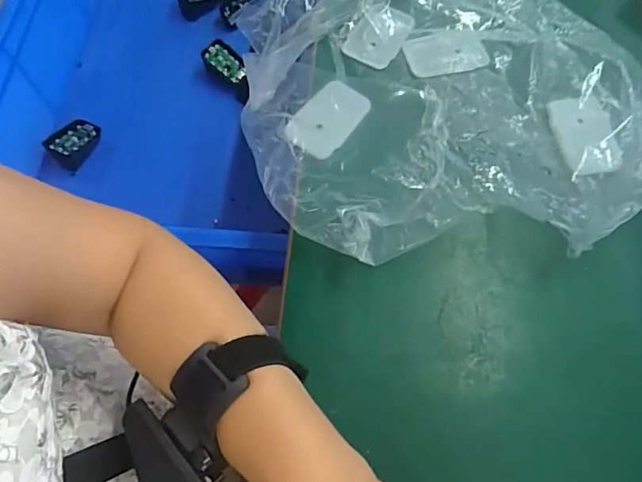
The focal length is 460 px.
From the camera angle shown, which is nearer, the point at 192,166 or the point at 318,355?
the point at 318,355

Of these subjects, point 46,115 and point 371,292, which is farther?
point 46,115

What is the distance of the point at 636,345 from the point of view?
32.9 cm

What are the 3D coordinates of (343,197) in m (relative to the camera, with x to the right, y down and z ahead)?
(0.015, -0.028, 0.302)

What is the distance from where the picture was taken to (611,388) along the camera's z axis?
331mm

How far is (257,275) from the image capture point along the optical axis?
1.484 ft

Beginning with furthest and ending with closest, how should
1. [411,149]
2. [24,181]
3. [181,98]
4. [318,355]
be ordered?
1. [181,98]
2. [318,355]
3. [411,149]
4. [24,181]

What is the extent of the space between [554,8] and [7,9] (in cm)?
60.1

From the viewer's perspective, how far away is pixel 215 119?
669 millimetres

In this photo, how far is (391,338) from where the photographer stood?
308 mm

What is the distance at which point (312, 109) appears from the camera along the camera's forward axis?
36.7 centimetres

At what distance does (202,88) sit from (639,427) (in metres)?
0.645

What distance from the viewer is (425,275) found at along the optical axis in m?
0.320

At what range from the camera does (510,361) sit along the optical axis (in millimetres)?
304

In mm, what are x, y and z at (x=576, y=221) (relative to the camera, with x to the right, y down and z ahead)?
(169, -13, 306)

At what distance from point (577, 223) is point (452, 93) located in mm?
136

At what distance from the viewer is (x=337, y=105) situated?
1.200 feet

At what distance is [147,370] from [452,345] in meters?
0.191

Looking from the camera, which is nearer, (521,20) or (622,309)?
(622,309)

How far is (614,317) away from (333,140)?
0.792ft

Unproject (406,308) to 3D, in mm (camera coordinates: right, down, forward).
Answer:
(58, 46, 314)

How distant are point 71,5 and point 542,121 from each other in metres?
0.663

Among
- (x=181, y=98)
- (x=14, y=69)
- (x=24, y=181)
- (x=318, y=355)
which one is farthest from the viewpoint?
(x=181, y=98)
